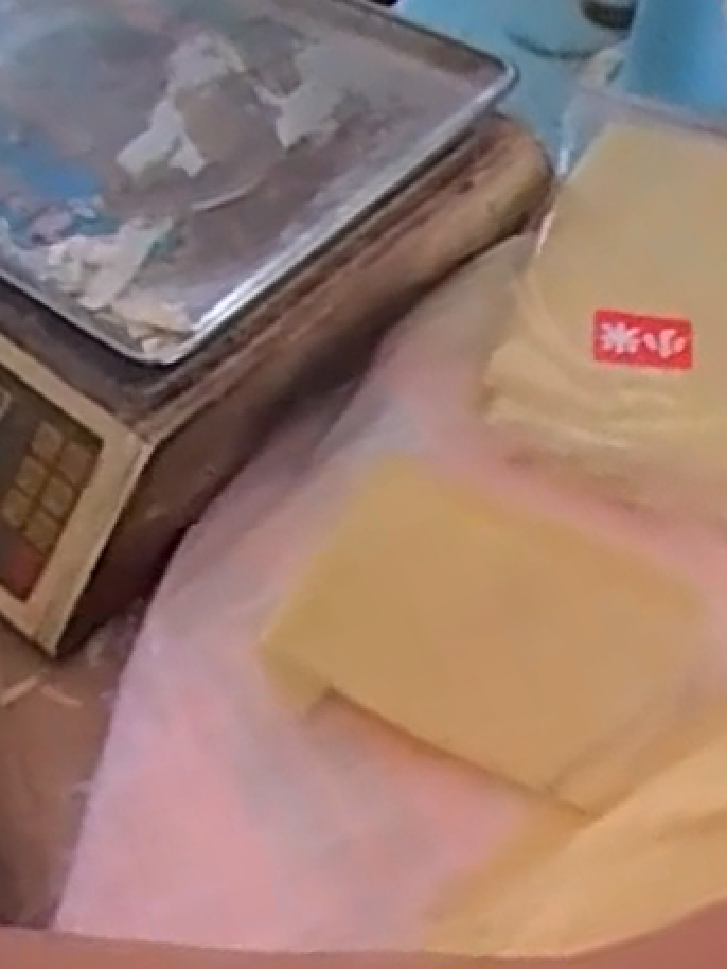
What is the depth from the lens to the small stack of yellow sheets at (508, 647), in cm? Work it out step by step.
Edge pixels: (307, 560), (677, 710)
True size across the line of sight ≈ 14.2 cm
Apparent size = √((677 - 307)² + (710 - 560)²) = 399 px
Focal length ≈ 1580 px
Distance from the camera = focal length × true size / apparent size = 1580 × 14.2 / 399 = 56.2 cm
